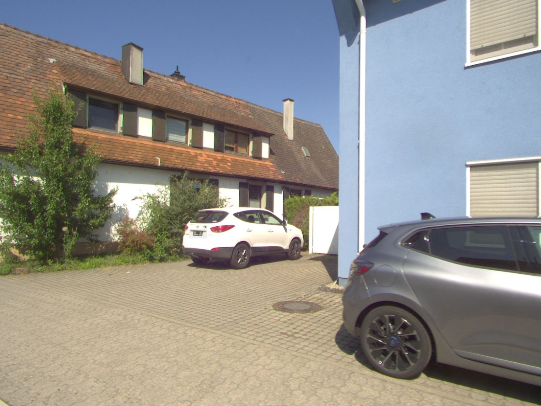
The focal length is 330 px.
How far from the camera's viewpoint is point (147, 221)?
1177 centimetres

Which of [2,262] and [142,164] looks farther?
[142,164]

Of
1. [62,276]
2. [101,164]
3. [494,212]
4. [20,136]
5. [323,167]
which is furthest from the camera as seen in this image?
[323,167]

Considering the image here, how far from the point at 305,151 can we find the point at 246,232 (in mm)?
11537

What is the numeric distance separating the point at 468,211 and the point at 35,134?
10.6 metres

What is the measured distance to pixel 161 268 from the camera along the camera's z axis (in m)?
9.19

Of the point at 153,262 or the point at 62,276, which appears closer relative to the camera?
the point at 62,276

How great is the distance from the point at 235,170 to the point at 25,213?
760cm

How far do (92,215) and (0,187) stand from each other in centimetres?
241

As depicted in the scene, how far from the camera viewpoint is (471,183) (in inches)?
205

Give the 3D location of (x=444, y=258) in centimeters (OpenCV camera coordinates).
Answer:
(150, 46, 282)

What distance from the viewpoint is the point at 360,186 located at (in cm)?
629

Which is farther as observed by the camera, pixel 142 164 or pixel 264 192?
pixel 264 192

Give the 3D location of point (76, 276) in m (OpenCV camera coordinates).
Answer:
(-4.47, 1.64, 7.74)

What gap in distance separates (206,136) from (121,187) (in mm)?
4443

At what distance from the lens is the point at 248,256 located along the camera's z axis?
9308 millimetres

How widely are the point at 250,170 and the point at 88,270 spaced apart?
819 centimetres

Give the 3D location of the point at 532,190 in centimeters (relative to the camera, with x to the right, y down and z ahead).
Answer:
(382, -18, 476)

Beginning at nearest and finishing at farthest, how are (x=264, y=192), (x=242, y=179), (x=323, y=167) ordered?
(x=242, y=179) < (x=264, y=192) < (x=323, y=167)

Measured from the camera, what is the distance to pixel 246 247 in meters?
9.18

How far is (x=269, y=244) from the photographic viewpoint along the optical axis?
10.0 m

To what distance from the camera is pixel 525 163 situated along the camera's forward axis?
4843 millimetres

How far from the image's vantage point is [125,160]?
11.2m
